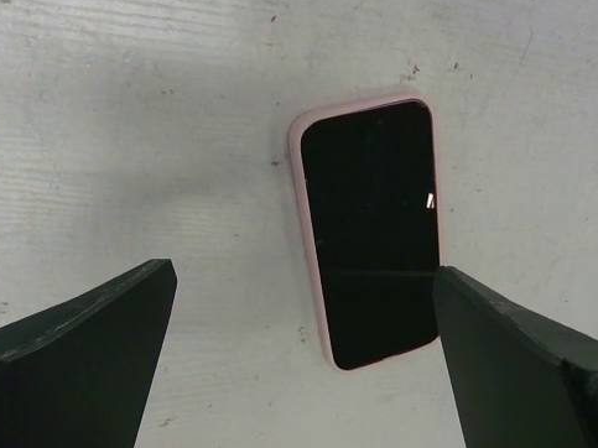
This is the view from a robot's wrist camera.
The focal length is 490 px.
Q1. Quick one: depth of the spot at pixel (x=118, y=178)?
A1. roughly 21.9 cm

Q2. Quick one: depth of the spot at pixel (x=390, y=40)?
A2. roughly 23.3 cm

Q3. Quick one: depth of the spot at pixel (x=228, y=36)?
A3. roughly 21.2 cm

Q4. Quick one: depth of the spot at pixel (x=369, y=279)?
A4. roughly 26.2 cm

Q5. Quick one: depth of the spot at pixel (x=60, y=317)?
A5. roughly 9.9 cm

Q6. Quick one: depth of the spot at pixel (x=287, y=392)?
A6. roughly 28.4 cm

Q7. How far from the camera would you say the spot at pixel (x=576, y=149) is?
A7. roughly 28.8 cm

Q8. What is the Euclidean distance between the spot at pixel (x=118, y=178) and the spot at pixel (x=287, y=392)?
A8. roughly 15.4 cm

